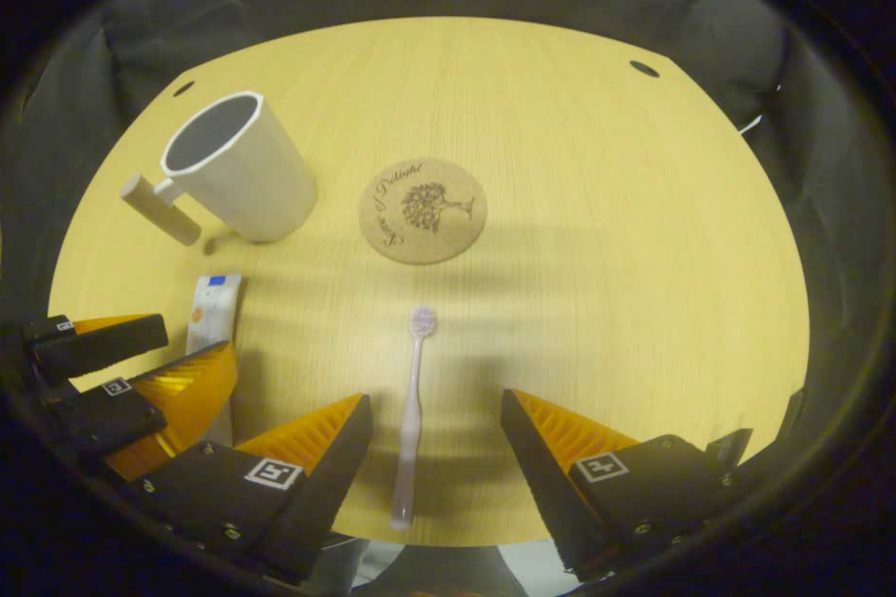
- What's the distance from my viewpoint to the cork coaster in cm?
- It's 20.7 centimeters away.
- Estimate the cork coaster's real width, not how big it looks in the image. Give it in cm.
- Something like 8.5 centimeters.
